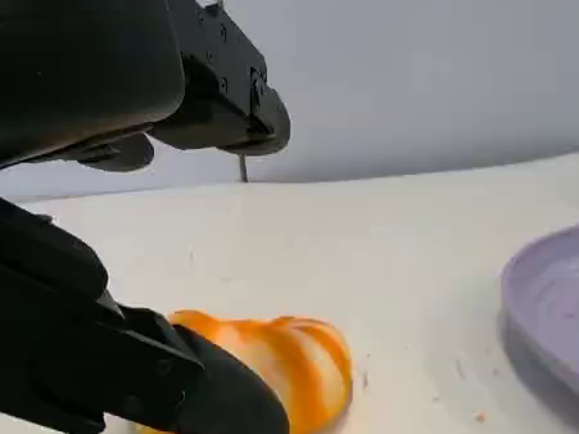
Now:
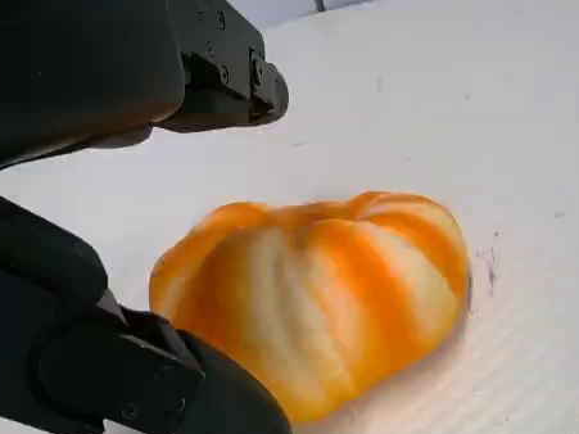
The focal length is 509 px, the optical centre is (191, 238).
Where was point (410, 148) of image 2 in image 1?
[310, 292]
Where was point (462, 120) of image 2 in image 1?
[347, 278]
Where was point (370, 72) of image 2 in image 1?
[282, 234]
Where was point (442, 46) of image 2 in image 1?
[333, 226]
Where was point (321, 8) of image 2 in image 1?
[245, 180]
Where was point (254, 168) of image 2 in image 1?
[191, 290]
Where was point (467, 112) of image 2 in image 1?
[350, 274]
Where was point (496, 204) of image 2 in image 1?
[368, 337]
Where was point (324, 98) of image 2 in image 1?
[247, 246]
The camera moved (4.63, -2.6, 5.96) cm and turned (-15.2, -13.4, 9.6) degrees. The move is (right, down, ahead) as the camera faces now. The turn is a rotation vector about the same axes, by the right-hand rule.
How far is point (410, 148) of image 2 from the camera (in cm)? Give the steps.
Match in image 1: (310, 292)
Lens distortion: small
With the camera's turn undone = (310, 292) rotated by (15.2, 13.4, -9.6) degrees = (444, 121)
Disparity in x = 444 − 410 = 34 px
Pixels from centre = 444 − 191 = 253 px
Depth = (focal length × move right − pixels from centre × move ahead) ÷ disparity = (509 × 4.63 − 253 × 5.96) ÷ 34 = (2356.67 − 1507.88) ÷ 34 = 848.79 ÷ 34 = 25.0 cm
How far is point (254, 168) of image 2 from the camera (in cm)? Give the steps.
Match in image 1: (191, 290)
Lens distortion: small
With the camera's turn undone = (191, 290) rotated by (15.2, 13.4, -9.6) degrees = (310, 142)
Disparity in x = 310 − 254 = 56 px
Pixels from centre = 310 − 191 = 119 px
Depth = (focal length × move right − pixels from centre × move ahead) ÷ disparity = (509 × 4.63 − 119 × 5.96) ÷ 56 = (2356.67 − 709.24) ÷ 56 = 1647.43 ÷ 56 = 29.4 cm
